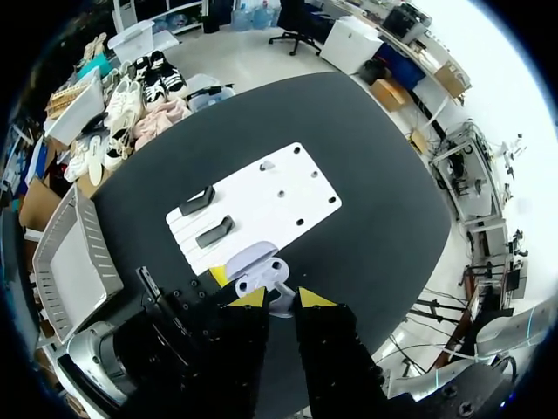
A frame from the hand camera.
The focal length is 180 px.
(1) Camera-to-surface at (413, 186) range?
1) 12.2 centimetres
2) 18.6 centimetres
3) 42.8 centimetres
4) 28.2 centimetres
Solution: 3
(2) How far does the surface at (306, 154) lie from the point of view of this shot?
1) 24.6 centimetres
2) 35.7 centimetres
Solution: 2
(3) The surface at (351, 260) and the surface at (306, 154): distance?
1) 13.3 centimetres
2) 40.7 centimetres
3) 23.3 centimetres
Solution: 3
(4) Which is nearest the camera out of the surface at (381, 360) and the surface at (236, 234)?
1) the surface at (381, 360)
2) the surface at (236, 234)
Solution: 2
